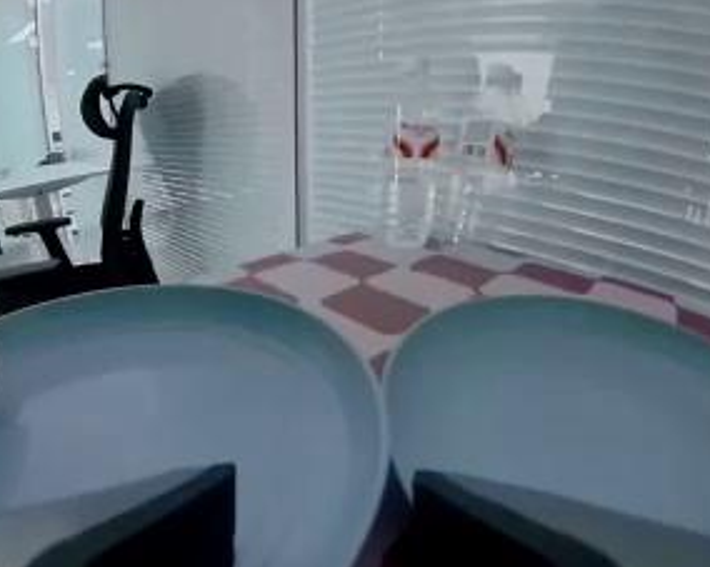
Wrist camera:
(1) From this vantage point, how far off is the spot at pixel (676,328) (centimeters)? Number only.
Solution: 21.8
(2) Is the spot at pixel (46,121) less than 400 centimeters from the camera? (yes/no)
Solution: Yes.
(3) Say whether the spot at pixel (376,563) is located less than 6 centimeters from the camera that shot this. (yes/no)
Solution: No.
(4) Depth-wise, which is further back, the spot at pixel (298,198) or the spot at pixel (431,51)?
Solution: spot at pixel (298,198)
